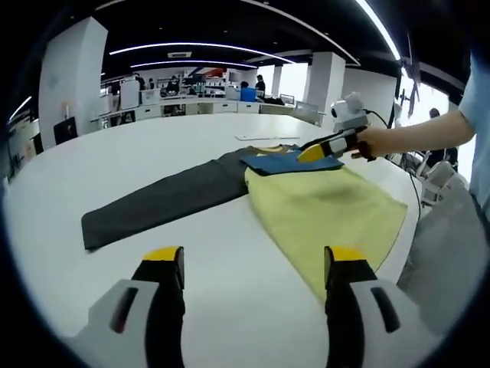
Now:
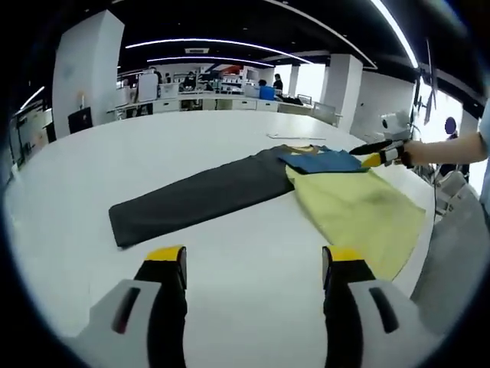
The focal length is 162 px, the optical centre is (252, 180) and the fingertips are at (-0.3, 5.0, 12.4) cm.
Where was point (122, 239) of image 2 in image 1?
[90, 243]
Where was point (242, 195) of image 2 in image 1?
[197, 199]
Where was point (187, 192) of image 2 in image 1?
[149, 198]
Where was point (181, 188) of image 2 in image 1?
[143, 195]
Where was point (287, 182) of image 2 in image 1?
[243, 185]
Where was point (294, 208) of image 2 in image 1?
[249, 210]
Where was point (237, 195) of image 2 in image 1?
[192, 199]
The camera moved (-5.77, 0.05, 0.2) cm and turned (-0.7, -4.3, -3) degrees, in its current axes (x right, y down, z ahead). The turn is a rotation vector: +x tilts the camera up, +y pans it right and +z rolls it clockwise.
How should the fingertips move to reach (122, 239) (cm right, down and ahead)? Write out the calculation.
Match in image 1: (90, 243)
Lens distortion: too large to triangulate
Depth ~ 14.4 cm
Right of the camera ~ -16.4 cm
Down from the camera ~ 7.4 cm
From the fingertips = (right, down, depth) - fingertips = (-16.4, 7.4, 14.4) - (-0.3, 5.0, 12.4) = (-16.1, 2.4, 2.0) cm
Between the fingers? no
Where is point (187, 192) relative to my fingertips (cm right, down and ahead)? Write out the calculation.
Match in image 1: (149, 198)
Lens distortion: too large to triangulate
Depth ~ 24.3 cm
Right of the camera ~ -10.3 cm
Down from the camera ~ 2.0 cm
From the fingertips = (right, down, depth) - fingertips = (-10.3, 2.0, 24.3) - (-0.3, 5.0, 12.4) = (-10.0, -3.0, 11.9) cm
Between the fingers? no
